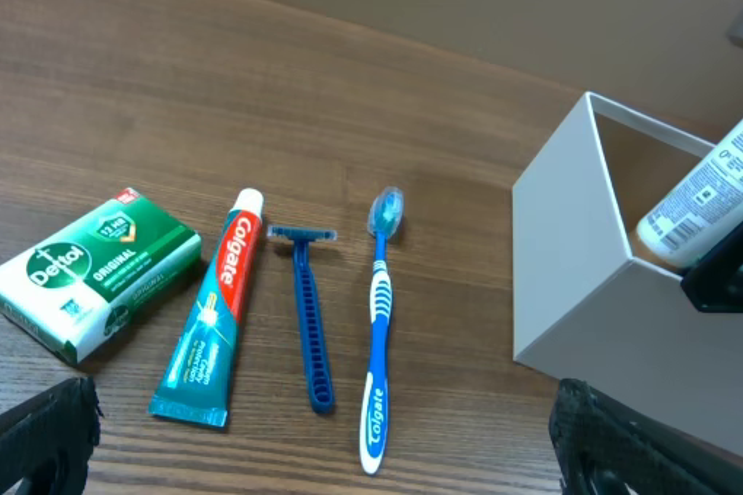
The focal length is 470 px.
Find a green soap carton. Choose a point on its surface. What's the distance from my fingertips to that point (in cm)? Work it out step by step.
Where the fingertips would meet: pixel (322, 401), depth ≈ 9.5 cm
Green soap carton: pixel (69, 290), depth ≈ 21.3 cm
Forward = object depth − fingertip depth = 21.3 − 9.5 = 11.8 cm
Right of the fingertips ≈ -11.6 cm
Down from the fingertips ≈ -0.8 cm
Distance = √(forward² + right² + down²) = √(11.8² + (-11.6)² + (-0.8)²) = 16.6 cm
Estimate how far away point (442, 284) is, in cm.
32.2
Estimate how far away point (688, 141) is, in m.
0.345
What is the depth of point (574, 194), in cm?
29.5
